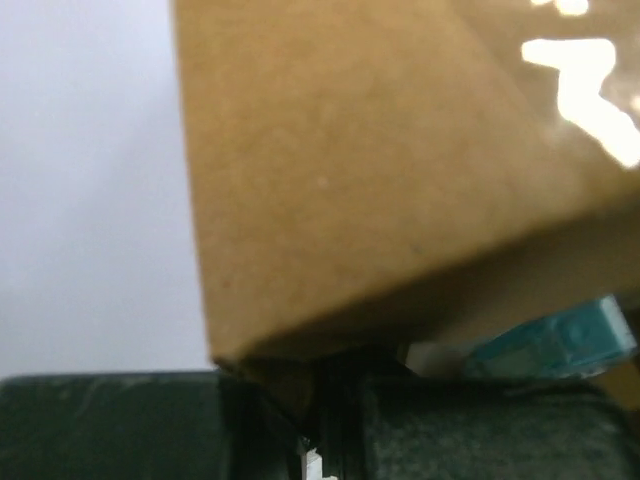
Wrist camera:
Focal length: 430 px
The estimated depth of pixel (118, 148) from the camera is 54.1 cm.
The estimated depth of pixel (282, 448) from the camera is 5.4 cm.
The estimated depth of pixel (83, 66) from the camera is 50.9 cm.
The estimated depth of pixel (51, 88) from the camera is 50.7 cm.
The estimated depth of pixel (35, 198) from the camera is 53.4 cm.
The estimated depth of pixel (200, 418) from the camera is 3.1 cm.
